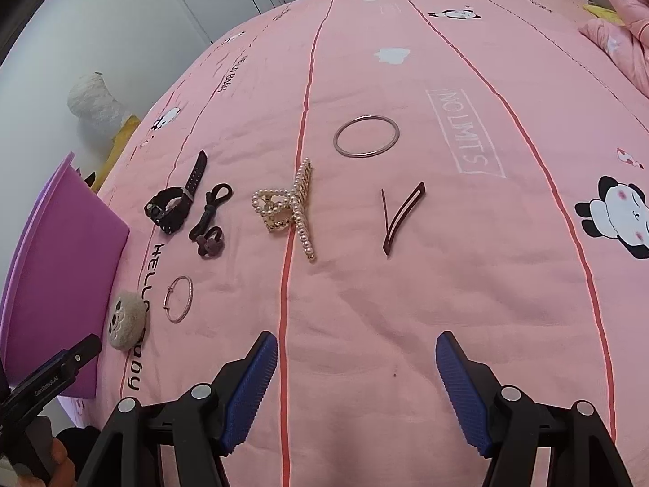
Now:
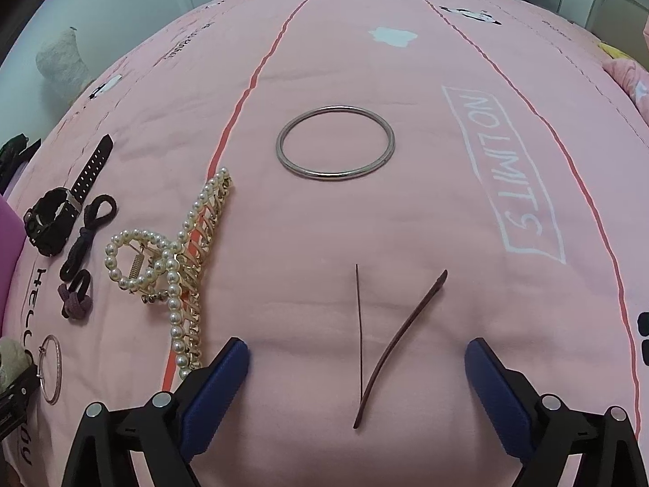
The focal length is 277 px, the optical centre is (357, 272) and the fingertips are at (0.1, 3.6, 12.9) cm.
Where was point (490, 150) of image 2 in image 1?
[455, 125]
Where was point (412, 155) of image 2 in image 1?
[408, 137]
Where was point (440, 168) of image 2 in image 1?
[424, 140]
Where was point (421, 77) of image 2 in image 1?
[413, 87]
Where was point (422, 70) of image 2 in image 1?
[414, 81]
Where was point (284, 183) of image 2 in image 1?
[341, 162]
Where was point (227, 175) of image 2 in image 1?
[309, 161]
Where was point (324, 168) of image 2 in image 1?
[361, 151]
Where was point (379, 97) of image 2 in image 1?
[388, 105]
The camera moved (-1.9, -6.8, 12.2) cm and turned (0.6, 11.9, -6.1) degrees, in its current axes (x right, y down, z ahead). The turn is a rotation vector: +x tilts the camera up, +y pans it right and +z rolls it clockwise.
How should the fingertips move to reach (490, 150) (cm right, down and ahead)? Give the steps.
Match in image 1: (455, 125)
Lens distortion: too large to triangulate
Estimated depth: about 14.9 cm
Right of the camera: about 8.5 cm
Down from the camera: about -7.8 cm
Offset = (right, down, depth) - fingertips = (8.5, -7.8, 14.9) - (0.1, 3.6, 12.9) = (8.4, -11.4, 2.0) cm
Between the fingers? no
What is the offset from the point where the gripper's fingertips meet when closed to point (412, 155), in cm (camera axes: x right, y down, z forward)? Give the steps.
Match in image 1: (408, 137)
Lens distortion: too large to triangulate
Estimated depth: about 14.6 cm
Right of the camera: about 3.1 cm
Down from the camera: about -6.7 cm
Offset = (right, down, depth) - fingertips = (3.1, -6.7, 14.6) - (0.1, 3.6, 12.9) = (3.0, -10.3, 1.7) cm
Between the fingers? no
